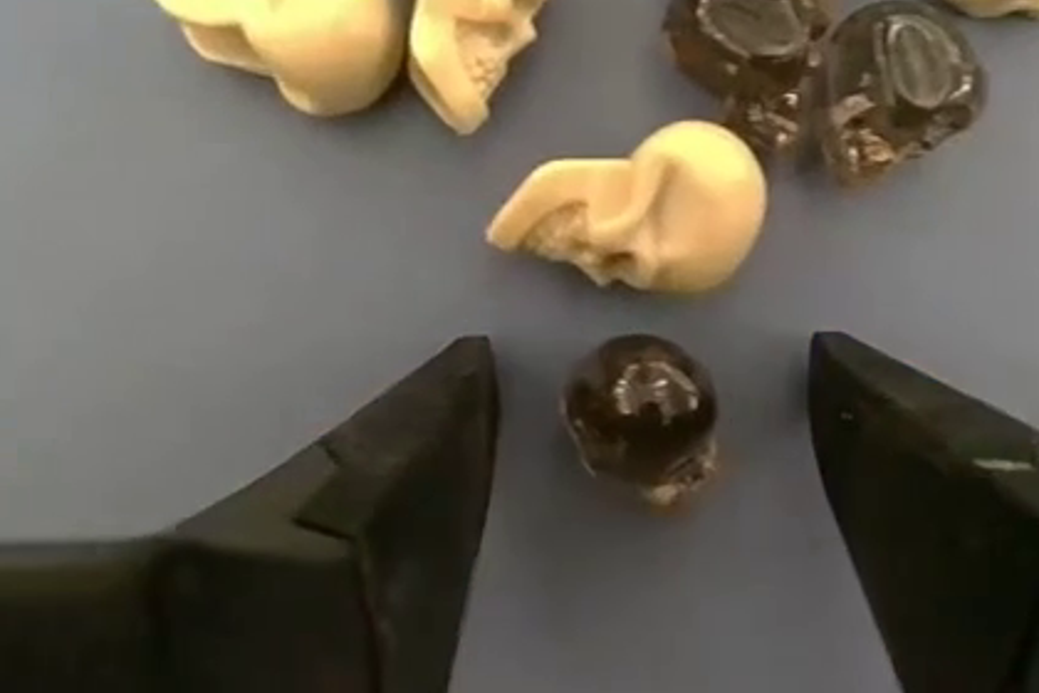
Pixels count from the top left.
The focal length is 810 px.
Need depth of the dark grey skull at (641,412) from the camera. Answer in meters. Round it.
Around 0.09 m.
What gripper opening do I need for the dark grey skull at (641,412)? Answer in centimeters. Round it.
About 2 cm, judging by the image.
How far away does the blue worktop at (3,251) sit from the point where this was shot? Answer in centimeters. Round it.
About 11 cm from the camera.
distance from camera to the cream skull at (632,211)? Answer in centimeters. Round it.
10 cm.
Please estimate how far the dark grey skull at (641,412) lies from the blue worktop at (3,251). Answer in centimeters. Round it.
Close to 9 cm.
